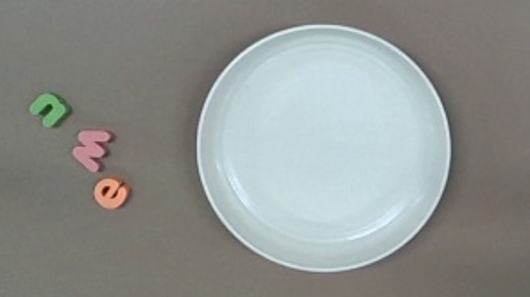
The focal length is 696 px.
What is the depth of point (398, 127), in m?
0.559
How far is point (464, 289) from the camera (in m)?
0.588
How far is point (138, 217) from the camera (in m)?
0.580
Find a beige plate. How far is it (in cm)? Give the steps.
Position in the image: (321, 147)
Opposite edges: (195, 148), (449, 148)
Apparent span = 449 - 195 = 254 px
Physical span ≈ 20.0 cm
Depth = focal length · physical span / apparent span = 696 · 20.0 / 254 = 54.8 cm
